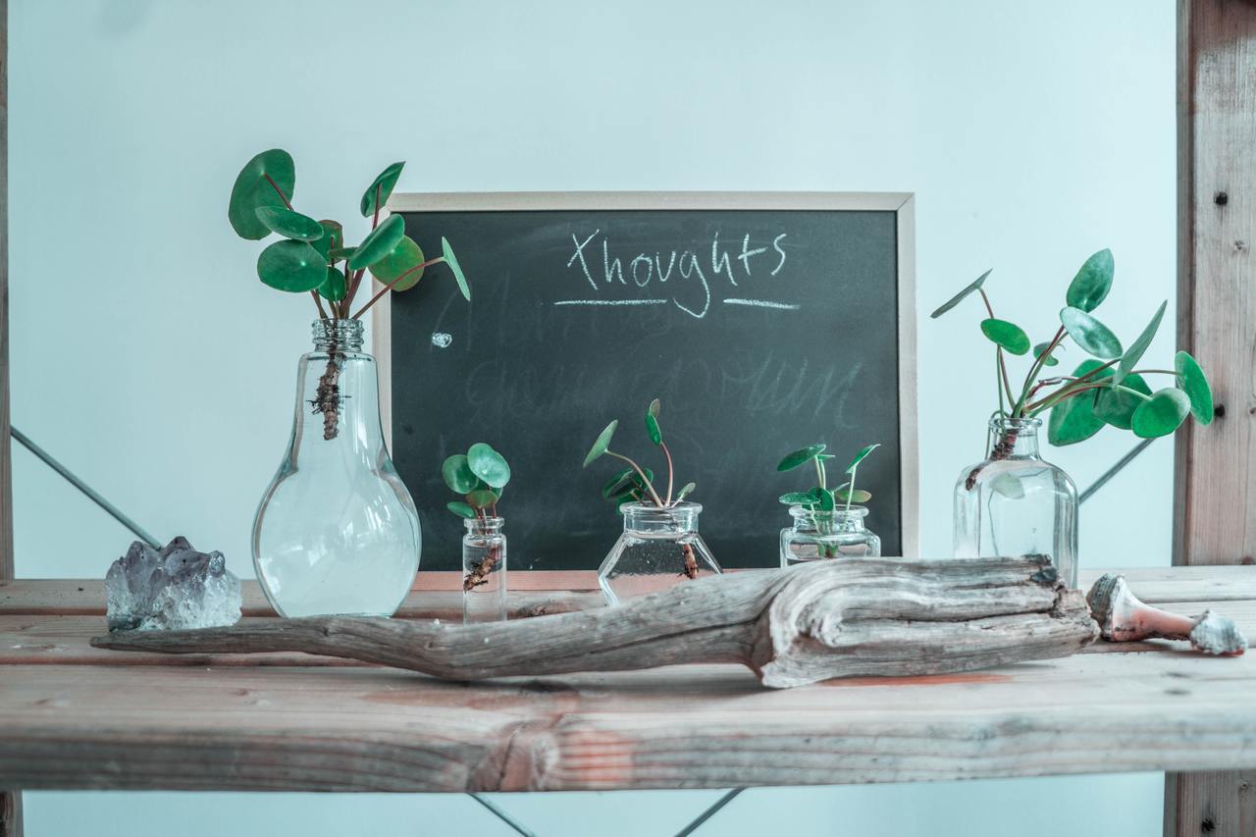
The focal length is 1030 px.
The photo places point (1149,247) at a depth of 99.7cm.
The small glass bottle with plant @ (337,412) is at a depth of 64.0cm.
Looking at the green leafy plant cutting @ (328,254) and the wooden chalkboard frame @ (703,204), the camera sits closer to the green leafy plant cutting.
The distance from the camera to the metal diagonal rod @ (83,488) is 90.0cm.
